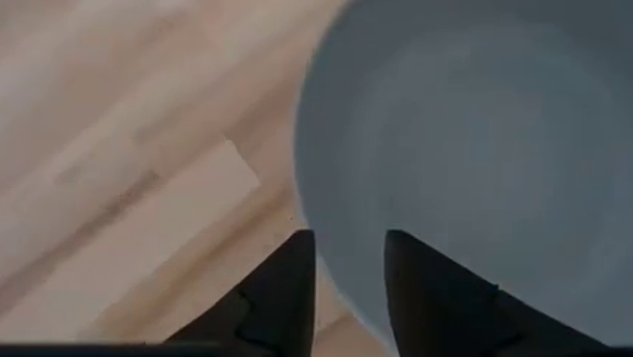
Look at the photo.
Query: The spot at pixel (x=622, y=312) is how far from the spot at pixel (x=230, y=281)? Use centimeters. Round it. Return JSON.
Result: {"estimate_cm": 20}
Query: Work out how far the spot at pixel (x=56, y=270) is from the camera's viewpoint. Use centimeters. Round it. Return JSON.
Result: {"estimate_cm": 31}
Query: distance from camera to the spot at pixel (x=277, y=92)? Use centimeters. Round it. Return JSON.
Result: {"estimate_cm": 31}
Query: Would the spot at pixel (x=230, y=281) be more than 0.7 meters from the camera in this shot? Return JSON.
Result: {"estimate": false}
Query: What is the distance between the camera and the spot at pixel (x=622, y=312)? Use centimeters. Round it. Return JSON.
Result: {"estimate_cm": 18}
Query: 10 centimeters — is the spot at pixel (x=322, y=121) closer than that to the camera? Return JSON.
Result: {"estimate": false}
